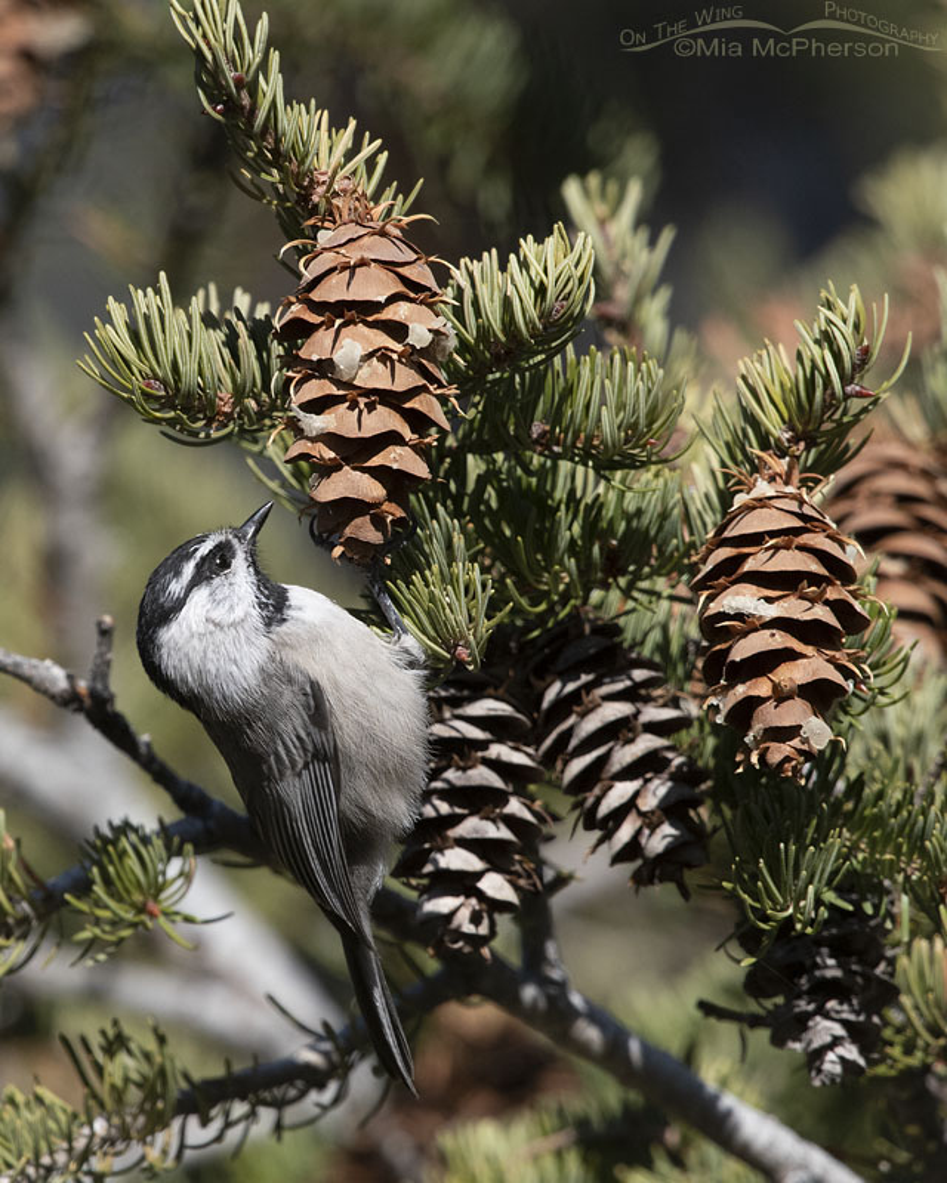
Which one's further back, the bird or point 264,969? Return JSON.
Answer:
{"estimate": "point 264,969"}
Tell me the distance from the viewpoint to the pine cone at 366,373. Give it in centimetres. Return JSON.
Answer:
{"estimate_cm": 30.9}
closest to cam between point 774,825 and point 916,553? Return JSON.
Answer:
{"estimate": "point 774,825"}
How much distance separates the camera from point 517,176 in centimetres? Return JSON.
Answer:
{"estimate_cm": 46.1}
